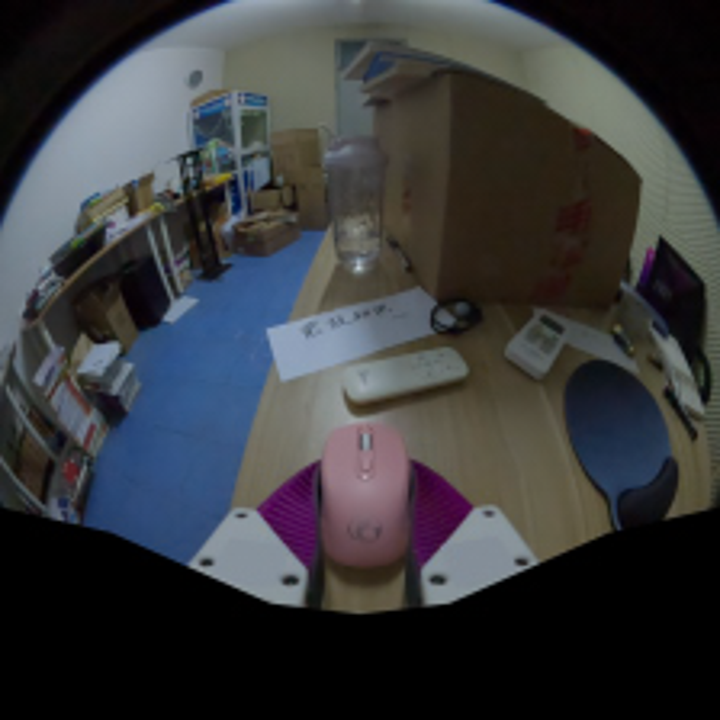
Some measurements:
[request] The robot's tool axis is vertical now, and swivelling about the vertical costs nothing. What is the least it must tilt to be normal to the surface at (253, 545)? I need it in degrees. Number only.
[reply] 42
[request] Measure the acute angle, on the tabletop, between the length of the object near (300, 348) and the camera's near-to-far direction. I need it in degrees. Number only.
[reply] 66
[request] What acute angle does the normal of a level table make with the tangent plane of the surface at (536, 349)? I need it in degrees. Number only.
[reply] 89
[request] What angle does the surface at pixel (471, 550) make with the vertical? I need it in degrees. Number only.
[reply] 47
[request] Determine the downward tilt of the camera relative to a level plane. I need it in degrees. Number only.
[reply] 44
